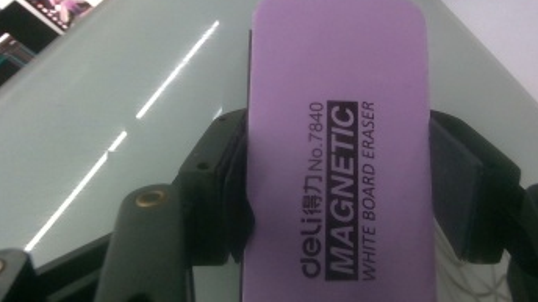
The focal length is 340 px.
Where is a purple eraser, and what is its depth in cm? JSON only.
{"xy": [340, 248], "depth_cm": 7.8}
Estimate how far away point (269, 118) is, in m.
0.079
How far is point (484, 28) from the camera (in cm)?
41.5
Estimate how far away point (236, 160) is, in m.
0.076
